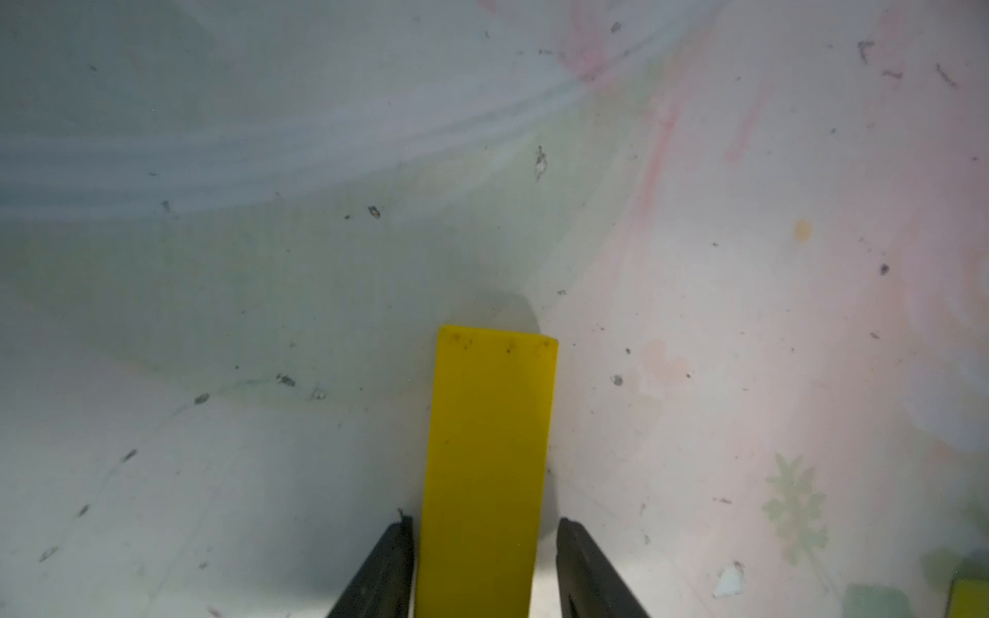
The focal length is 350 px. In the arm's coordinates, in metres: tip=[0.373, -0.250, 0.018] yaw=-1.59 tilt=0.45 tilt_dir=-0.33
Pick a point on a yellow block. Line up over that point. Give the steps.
Yellow block: at (490, 454)
Spot straight below the gripper: (485, 524)
Offset right in the image ≈ 0.000 m
Offset up in the image ≈ 0.024 m
Image right, in the arm's axes = (cos(yaw), sin(yaw)) = (cos(-1.59), sin(-1.59)) = (-0.019, -1.000)
Image up, in the arm's axes = (-sin(yaw), cos(yaw)) = (1.000, -0.019)
Move = offset right × image right + offset up × image up = 0.000 × (-0.019, -1.000) + 0.024 × (1.000, -0.019) = (0.024, 0.000) m
New position = tip + move = (0.373, -0.250) + (0.024, 0.000) = (0.397, -0.250) m
Distance to move = √(0.024² + 0.000²) = 0.024 m
Lined up before moving (within 0.02 m)? 0.024 ≥ 0.02, so no
